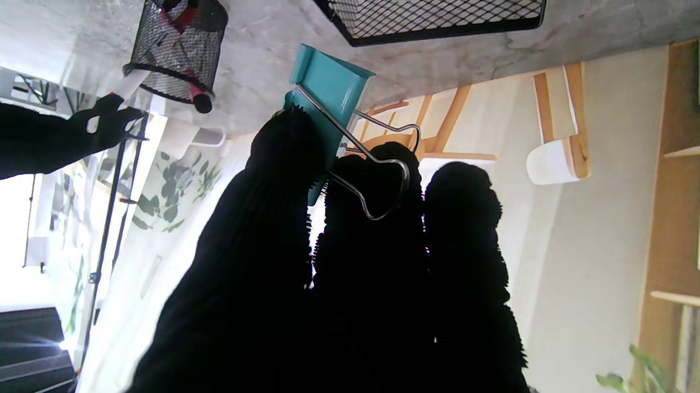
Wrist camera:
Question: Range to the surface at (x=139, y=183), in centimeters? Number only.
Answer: 113.2

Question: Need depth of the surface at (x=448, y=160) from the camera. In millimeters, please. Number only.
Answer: 370

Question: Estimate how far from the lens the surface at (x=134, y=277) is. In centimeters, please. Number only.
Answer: 101.8

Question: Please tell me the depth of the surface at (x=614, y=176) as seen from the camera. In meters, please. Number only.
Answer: 0.251

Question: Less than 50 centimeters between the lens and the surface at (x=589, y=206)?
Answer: Yes

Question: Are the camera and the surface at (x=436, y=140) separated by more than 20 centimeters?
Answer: Yes

